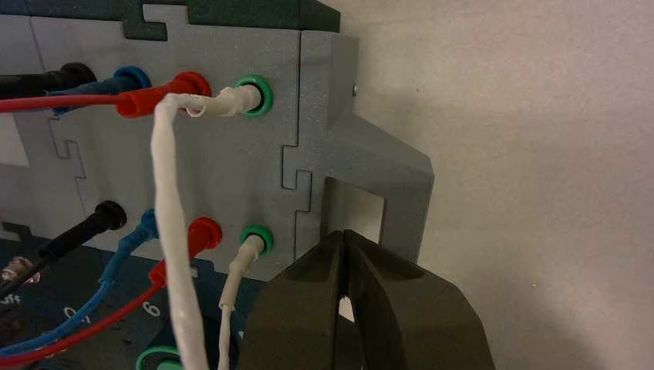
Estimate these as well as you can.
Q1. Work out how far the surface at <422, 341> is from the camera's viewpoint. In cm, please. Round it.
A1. Around 7 centimeters.

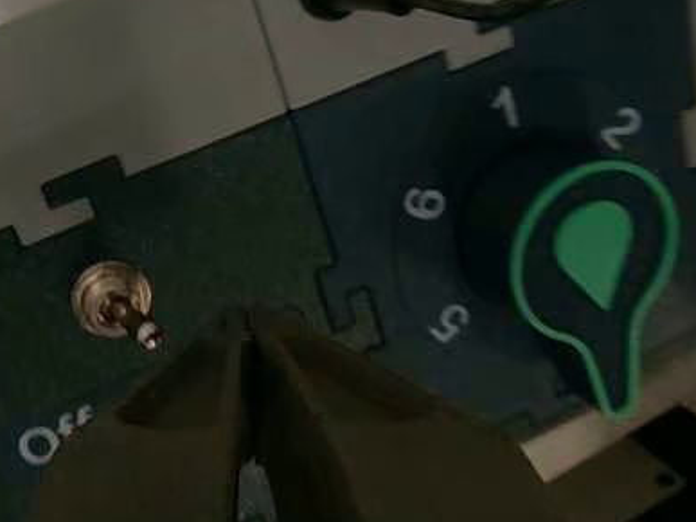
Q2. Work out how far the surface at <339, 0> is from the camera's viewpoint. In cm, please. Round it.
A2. Around 15 centimeters.

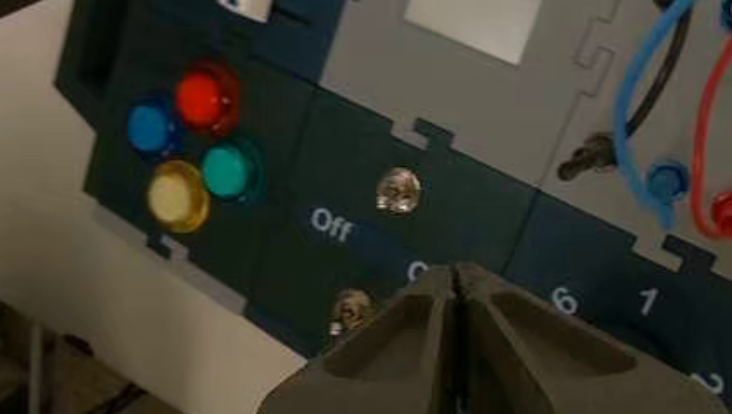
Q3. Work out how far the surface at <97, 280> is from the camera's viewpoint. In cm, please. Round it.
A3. Around 49 centimeters.

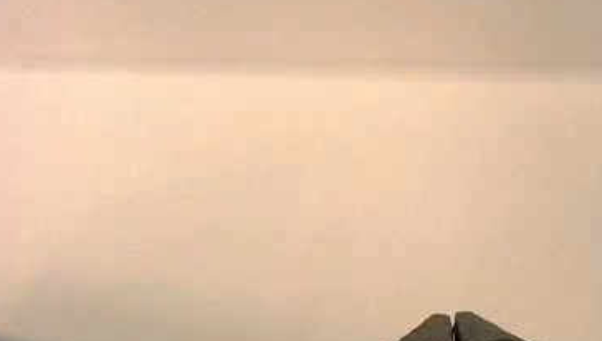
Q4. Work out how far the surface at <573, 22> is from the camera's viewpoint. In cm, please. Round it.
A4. Around 62 centimeters.

